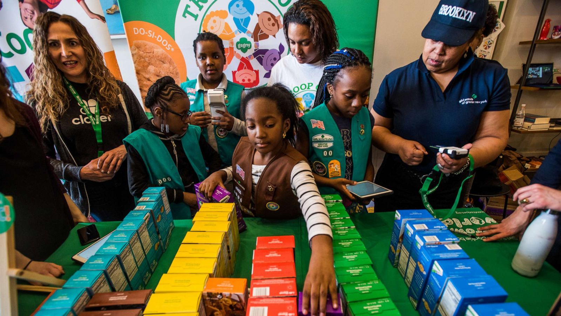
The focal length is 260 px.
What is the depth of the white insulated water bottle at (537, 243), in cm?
102.5
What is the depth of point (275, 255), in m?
0.981
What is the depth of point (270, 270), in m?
0.905
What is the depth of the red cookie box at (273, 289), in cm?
83.3
